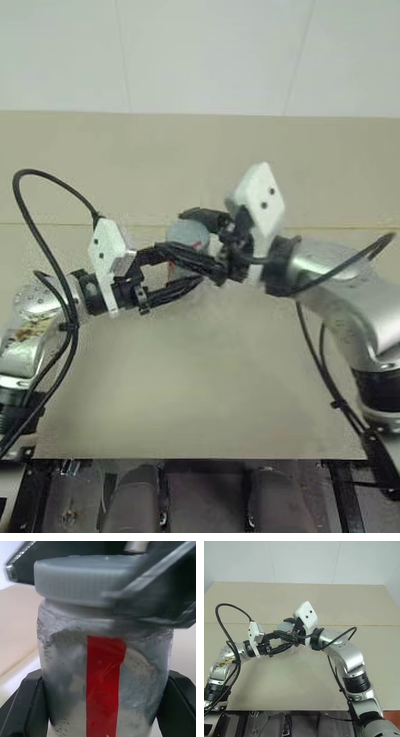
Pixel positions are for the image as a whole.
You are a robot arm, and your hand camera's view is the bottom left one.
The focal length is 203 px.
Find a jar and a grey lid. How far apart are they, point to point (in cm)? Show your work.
Jar: pixel (104, 707), depth: about 7.1 cm
Grey lid: pixel (81, 581), depth: about 5.6 cm
Offset across the image: about 4.0 cm
Depth offset = 7.1 - 5.6 = 1.5 cm
Distance = sqrt(offset across the image^2 + depth offset^2) = sqrt(4.0^2 + 1.5^2) = 4.3 cm
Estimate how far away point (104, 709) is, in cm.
7.2
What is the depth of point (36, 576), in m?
0.061
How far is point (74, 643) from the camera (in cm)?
6.3
